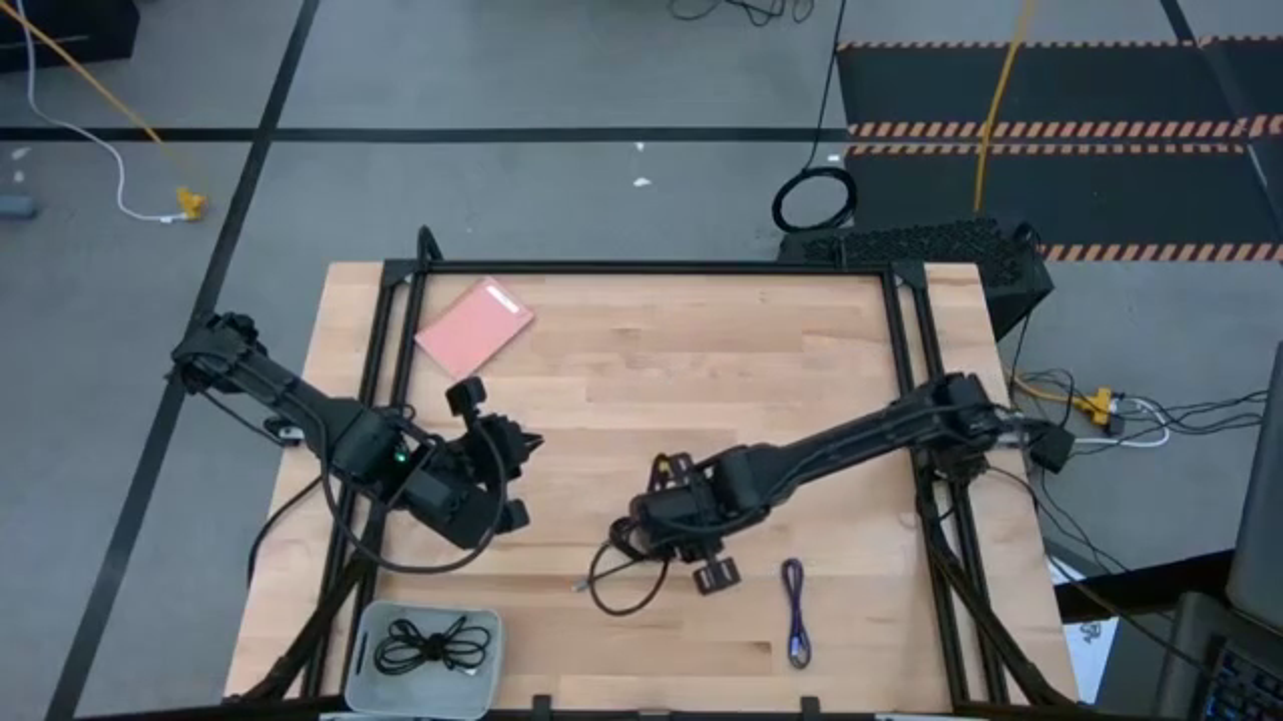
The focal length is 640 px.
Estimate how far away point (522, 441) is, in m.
0.691
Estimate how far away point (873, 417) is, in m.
0.653
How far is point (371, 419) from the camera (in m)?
0.602
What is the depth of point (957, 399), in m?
0.681
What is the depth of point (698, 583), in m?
0.785
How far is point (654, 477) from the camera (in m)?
0.842
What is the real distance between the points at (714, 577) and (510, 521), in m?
0.264
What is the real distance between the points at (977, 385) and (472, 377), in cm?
55.5
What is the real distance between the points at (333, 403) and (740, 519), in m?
0.422
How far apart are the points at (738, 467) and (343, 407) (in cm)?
39.6
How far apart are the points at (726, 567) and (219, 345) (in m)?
0.616
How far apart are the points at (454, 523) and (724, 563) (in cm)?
35.9
